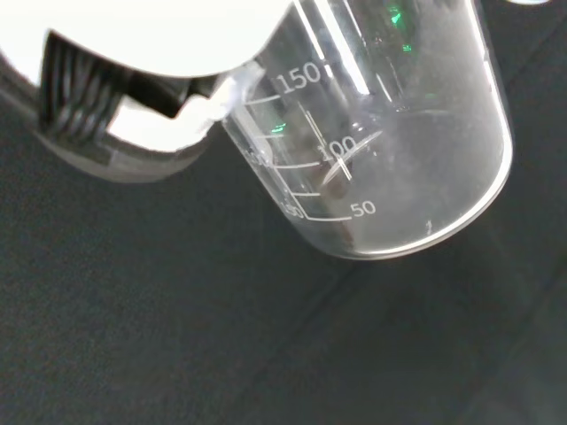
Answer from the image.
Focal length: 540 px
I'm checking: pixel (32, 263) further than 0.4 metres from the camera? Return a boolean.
False

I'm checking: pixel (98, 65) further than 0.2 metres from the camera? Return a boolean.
False

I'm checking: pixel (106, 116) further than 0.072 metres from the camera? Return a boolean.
True

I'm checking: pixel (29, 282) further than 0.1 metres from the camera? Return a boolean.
True

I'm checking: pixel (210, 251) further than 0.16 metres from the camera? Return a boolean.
True

